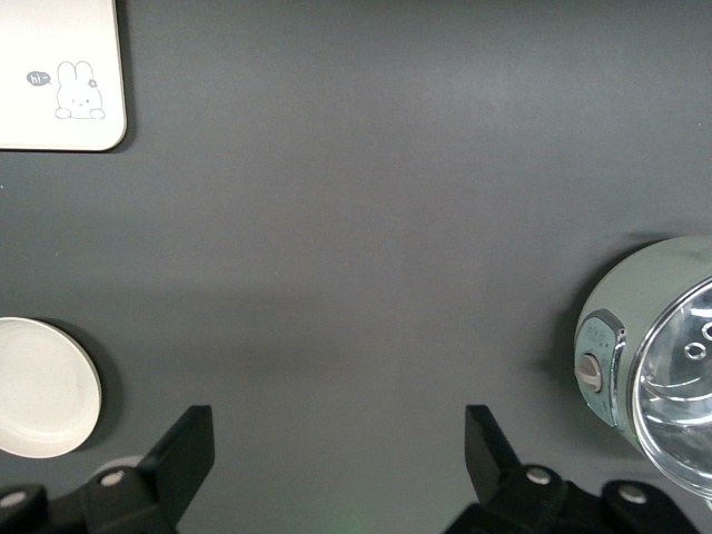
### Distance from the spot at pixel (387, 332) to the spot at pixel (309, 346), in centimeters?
roughly 10.1 cm

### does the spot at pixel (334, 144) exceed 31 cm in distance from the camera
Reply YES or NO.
YES

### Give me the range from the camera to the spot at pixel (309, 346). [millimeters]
roughly 547 mm

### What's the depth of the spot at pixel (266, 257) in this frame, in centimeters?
roughly 52.5 cm

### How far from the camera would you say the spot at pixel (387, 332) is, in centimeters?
roughly 53.7 cm

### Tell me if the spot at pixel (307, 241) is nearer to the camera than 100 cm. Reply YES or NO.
YES

